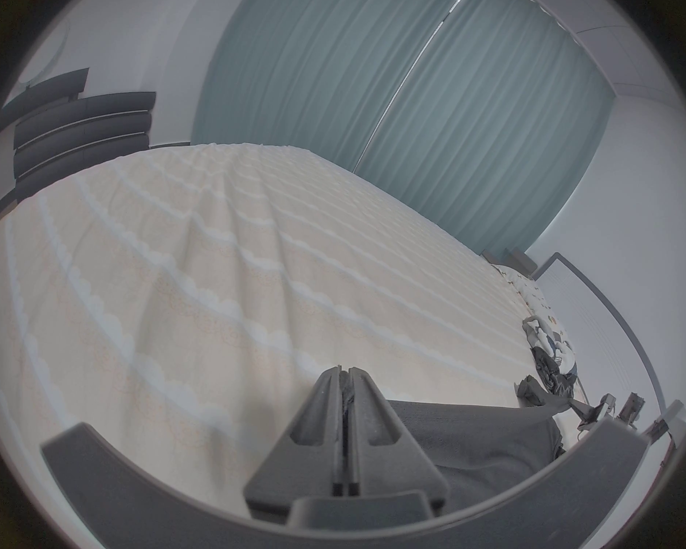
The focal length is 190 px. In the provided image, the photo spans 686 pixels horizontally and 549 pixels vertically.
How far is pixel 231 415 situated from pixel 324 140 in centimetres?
155.3

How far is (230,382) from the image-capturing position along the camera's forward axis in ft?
0.360

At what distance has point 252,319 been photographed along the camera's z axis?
15.3 centimetres

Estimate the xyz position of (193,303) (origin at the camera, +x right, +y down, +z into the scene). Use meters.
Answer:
(-0.128, 0.025, 0.135)

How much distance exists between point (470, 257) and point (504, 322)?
1.647 feet

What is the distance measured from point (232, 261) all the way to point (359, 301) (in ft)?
0.509

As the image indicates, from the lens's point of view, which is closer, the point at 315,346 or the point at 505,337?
the point at 315,346

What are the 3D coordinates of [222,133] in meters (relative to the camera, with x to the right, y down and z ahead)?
(-1.074, -1.245, 1.256)

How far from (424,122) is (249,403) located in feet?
5.145

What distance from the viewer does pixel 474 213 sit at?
1274 mm

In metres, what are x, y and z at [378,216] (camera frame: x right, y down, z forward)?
(0.108, -0.176, 0.556)

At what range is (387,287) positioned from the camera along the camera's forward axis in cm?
29.1

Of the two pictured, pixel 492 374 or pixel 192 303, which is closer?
pixel 192 303

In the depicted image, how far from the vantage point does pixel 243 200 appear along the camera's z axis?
0.934 ft

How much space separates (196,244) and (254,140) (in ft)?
5.377

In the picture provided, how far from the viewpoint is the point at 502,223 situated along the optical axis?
1.264m

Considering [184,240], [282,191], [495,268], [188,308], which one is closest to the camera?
[188,308]

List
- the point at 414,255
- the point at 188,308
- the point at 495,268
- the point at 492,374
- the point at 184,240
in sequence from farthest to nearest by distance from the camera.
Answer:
the point at 495,268 → the point at 414,255 → the point at 492,374 → the point at 184,240 → the point at 188,308

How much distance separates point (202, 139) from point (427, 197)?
2.088 m

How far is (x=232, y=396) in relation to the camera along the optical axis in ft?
0.342

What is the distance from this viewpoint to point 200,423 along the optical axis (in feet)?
0.268

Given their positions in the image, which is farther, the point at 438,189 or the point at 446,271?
the point at 438,189

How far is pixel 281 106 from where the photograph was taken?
1.099 meters
